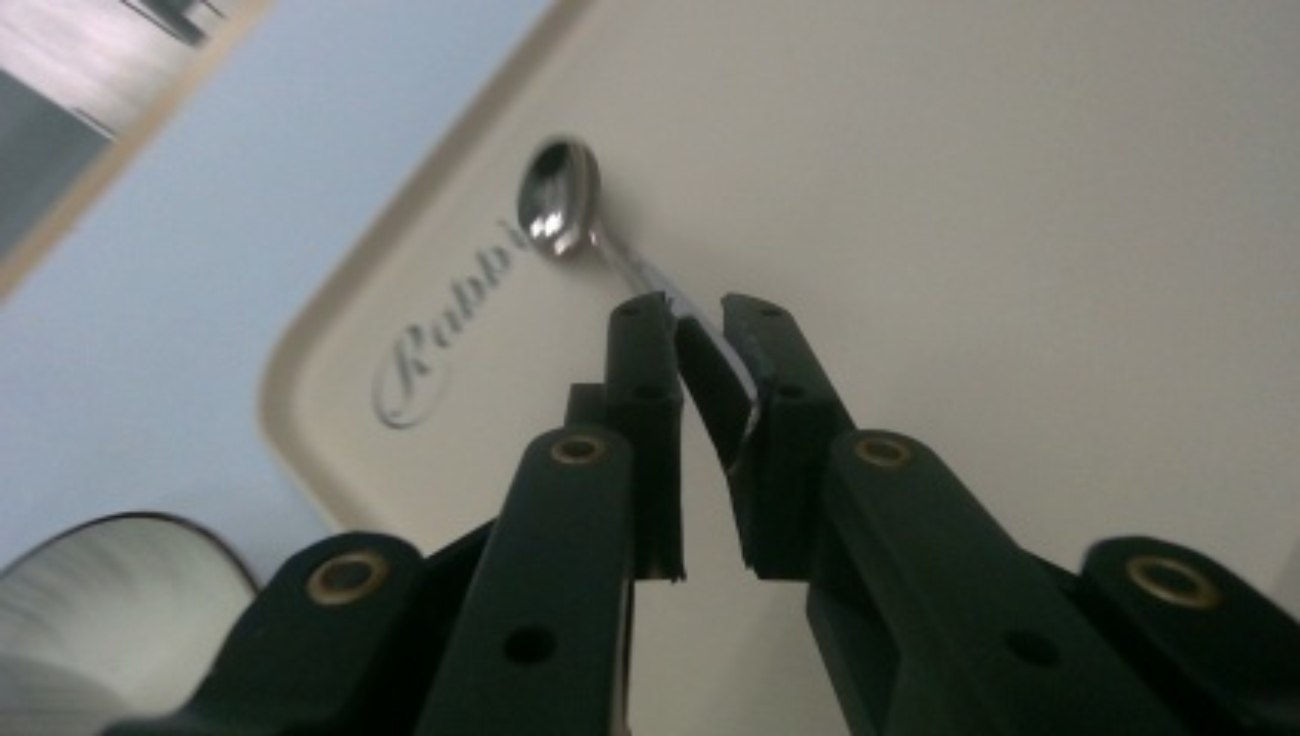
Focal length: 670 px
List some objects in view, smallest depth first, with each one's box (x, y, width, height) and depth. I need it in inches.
beige tray: [261, 0, 1039, 733]; 6.3 in
white cup: [0, 515, 254, 221]; 8.1 in
silver metal spoon: [518, 138, 242, 307]; 8.2 in

